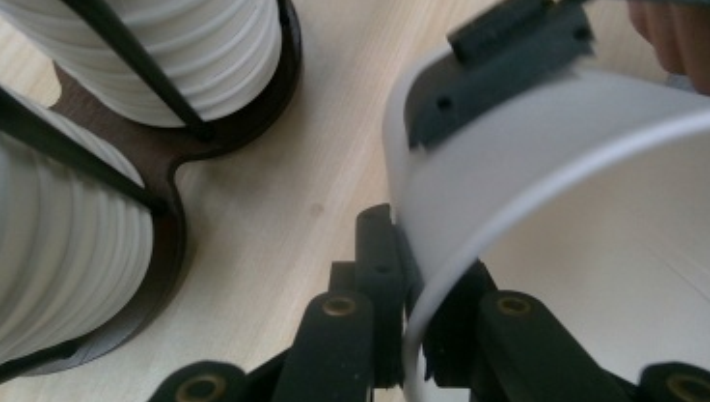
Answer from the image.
Quick one: depth of the surface at (489, 180)? I need it in centimeters.

approx. 7.6 cm

How much further away from here is the surface at (369, 76) than the surface at (163, 97)? I need it in centimeters.

approx. 6.8 cm

Is the surface at (136, 39) in excess of 20 cm from the lens?

no

